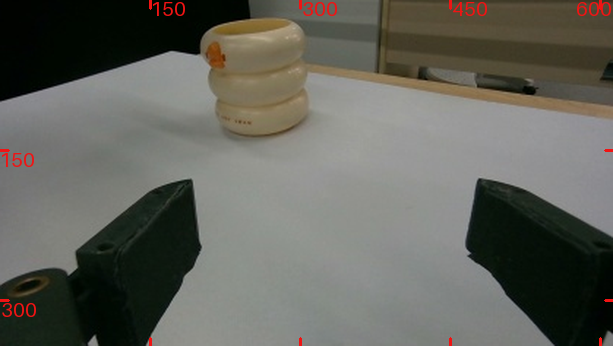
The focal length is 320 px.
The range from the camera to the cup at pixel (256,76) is 29.3 cm.
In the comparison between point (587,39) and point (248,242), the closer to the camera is point (248,242).
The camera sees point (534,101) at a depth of 40.8 cm.
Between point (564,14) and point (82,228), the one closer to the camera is point (82,228).
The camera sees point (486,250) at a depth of 8.9 cm.
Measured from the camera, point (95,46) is 93.7 cm away.
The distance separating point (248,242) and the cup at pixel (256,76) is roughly 15.9 cm.
